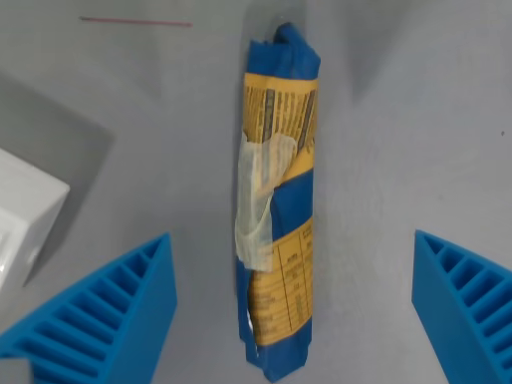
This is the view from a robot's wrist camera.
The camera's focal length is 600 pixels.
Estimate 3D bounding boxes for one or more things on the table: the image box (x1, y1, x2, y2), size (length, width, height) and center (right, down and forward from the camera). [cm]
- blue and yellow wrapper: [236, 24, 320, 382]; [15.1, 3.3, 3.8]; [0.9, 0.9, 26.4] cm

